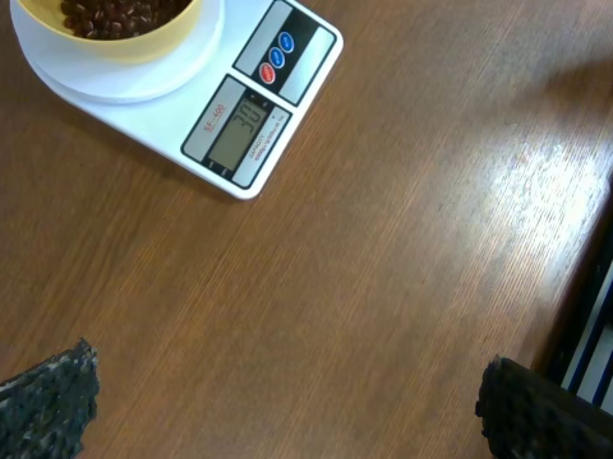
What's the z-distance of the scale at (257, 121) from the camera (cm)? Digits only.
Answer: 30.0
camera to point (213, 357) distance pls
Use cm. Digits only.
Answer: 29.3
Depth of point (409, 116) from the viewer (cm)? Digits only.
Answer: 33.4
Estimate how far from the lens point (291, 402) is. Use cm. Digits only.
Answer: 29.6
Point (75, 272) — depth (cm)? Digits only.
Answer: 28.9
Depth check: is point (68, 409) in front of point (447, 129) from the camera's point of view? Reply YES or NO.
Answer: YES
